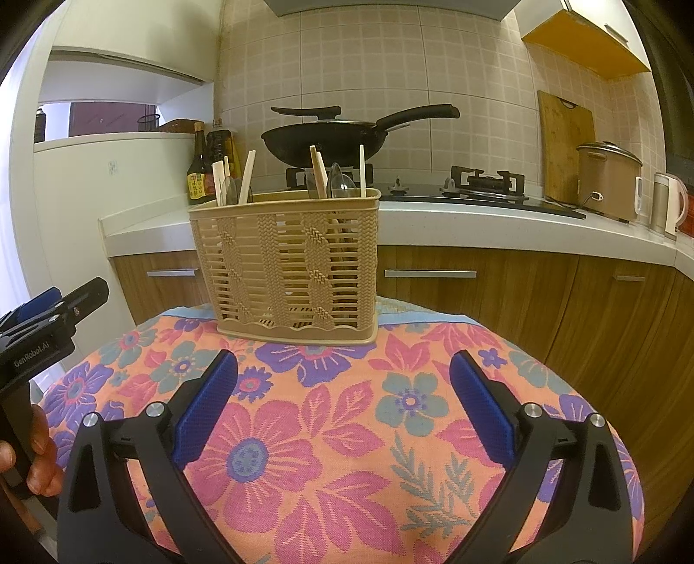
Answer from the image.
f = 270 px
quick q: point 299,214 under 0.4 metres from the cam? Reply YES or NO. YES
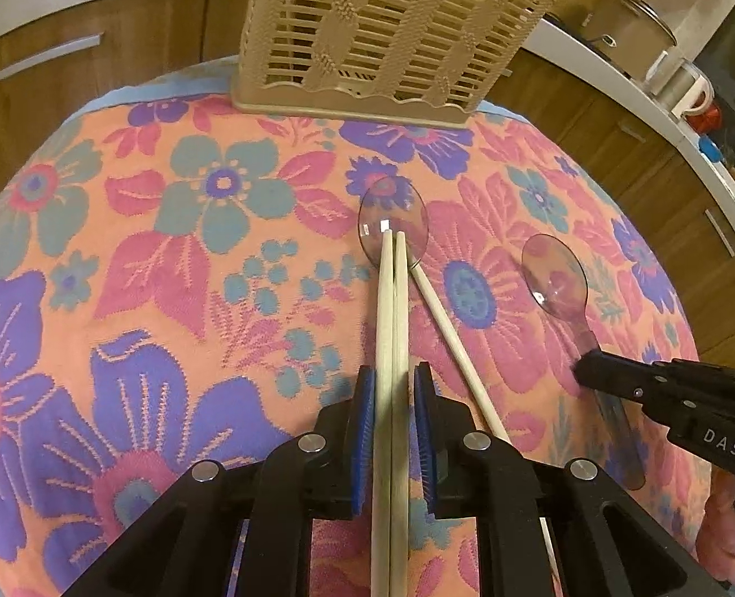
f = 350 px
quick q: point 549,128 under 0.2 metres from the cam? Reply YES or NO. NO
